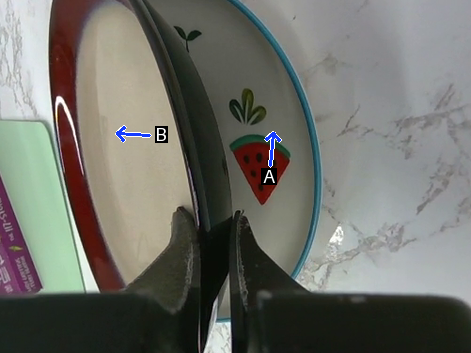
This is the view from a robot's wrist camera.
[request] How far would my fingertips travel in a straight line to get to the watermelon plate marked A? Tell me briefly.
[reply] approx 5.6 cm
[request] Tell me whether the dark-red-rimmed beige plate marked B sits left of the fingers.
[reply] yes
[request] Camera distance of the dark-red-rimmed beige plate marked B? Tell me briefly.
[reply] About 21.0 cm.
